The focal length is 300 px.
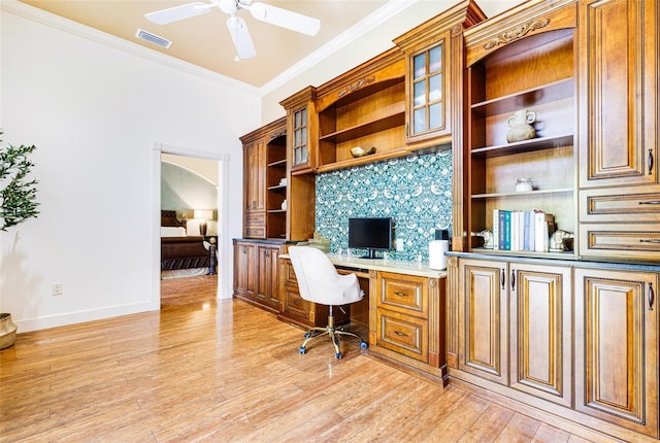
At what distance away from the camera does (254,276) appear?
4535 mm

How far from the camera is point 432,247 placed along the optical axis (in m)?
2.47

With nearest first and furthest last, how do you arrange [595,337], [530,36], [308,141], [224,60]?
[595,337], [530,36], [308,141], [224,60]

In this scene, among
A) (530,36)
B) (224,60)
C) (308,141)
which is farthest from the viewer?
(224,60)

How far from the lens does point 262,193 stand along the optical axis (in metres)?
4.77

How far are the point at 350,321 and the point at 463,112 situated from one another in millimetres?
2592

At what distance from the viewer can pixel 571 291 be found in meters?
1.79

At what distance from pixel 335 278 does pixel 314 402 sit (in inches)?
38.9

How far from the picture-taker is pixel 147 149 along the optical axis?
4246mm

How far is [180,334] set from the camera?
3.30 m

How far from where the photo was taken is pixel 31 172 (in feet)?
11.2

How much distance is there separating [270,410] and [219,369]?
0.77 meters

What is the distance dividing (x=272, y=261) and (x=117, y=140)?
8.48ft

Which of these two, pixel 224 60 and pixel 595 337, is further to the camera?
pixel 224 60

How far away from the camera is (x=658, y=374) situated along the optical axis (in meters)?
1.54

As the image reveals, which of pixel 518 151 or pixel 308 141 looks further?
pixel 308 141

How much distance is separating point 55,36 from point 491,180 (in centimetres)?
505

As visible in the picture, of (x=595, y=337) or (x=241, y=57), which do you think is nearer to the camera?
(x=595, y=337)

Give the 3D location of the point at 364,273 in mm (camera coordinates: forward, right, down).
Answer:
(2898, 329, 496)

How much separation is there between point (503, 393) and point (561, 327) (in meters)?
0.60

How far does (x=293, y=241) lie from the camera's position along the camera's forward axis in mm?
4000

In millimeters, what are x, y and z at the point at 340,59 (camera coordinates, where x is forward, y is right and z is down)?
(4027, 143, -2149)

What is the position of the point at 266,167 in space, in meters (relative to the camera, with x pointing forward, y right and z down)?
(4.67, -0.97, -0.83)
